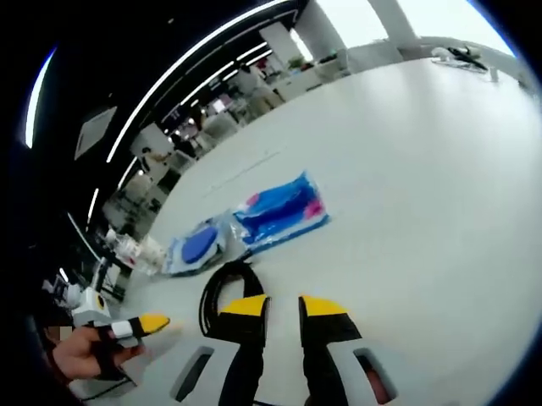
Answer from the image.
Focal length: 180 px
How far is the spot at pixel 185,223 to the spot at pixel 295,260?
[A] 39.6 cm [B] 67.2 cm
[A] 39.6 cm
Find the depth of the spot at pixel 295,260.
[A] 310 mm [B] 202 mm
[B] 202 mm
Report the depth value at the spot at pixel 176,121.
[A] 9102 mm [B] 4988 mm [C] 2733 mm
[C] 2733 mm
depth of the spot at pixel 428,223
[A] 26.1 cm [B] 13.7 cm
[B] 13.7 cm
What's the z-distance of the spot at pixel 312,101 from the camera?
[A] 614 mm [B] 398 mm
[A] 614 mm
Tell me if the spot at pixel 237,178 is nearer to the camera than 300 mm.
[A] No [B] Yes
[A] No
